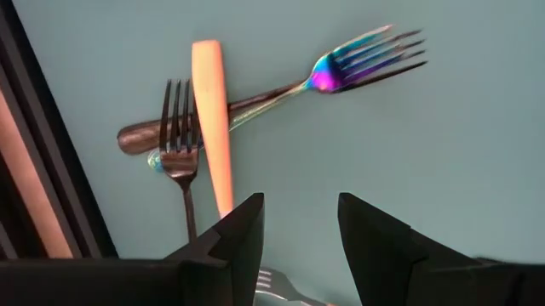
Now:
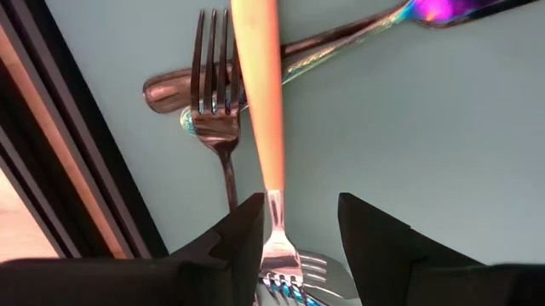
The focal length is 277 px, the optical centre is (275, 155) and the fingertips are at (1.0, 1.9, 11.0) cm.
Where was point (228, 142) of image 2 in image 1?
[189, 175]
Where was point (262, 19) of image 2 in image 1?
[214, 84]
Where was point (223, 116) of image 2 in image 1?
[185, 155]
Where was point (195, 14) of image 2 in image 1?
[162, 81]
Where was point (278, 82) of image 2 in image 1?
[226, 129]
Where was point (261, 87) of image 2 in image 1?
[214, 132]
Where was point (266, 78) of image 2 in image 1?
[217, 126]
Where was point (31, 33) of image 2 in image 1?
[22, 83]
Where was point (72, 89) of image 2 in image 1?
[55, 133]
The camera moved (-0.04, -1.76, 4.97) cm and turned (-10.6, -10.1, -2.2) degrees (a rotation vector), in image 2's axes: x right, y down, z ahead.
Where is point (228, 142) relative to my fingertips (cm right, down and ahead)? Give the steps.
In image 1: (189, 175)
Lens distortion: small
With the camera's turn undone = (189, 175) rotated by (10.6, 10.1, 2.2) degrees = (240, 121)
Parallax in y = 121 - 142 = -21 px
Pixels from centre = 121 - 155 = -34 px
Depth = (focal length · move down - pixels from centre · move ahead) / parallax = (277 · (-1.76) - (-34) · 4.97) / (-21) = (-487.52 - (-168.98)) / (-21) = -318.54 / (-21) = 15.2 cm
Right of the camera = (x - centre x) · depth / focal length = (228 - 275) · 15.2 / 277 = -2.6 cm
Down from the camera = (y - centre y) · depth / focal length = (142 - 155) · 15.2 / 277 = -0.7 cm
From the fingertips = (right, down, depth) - fingertips = (-2.6, -0.7, 15.2) - (1.0, 1.9, 11.0) = (-3.6, -2.6, 4.2) cm
Between the fingers? no
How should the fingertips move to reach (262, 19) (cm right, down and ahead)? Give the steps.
In image 1: (214, 84)
Lens distortion: small
With the camera's turn undone = (214, 84) rotated by (10.6, 10.1, 2.2) degrees = (265, 27)
Parallax in y = 27 - 19 = 8 px, too small to triangulate
Depth by eye ≈ 11.5 cm
Right of the camera = (x - centre x) · depth / focal length = (262 - 275) · 11.5 / 277 = -0.5 cm
Down from the camera = (y - centre y) · depth / focal length = (19 - 155) · 11.5 / 277 = -5.6 cm
From the fingertips = (right, down, depth) - fingertips = (-0.5, -5.6, 11.5) - (1.0, 1.9, 11.0) = (-1.5, -7.5, 0.5) cm
Between the fingers? no
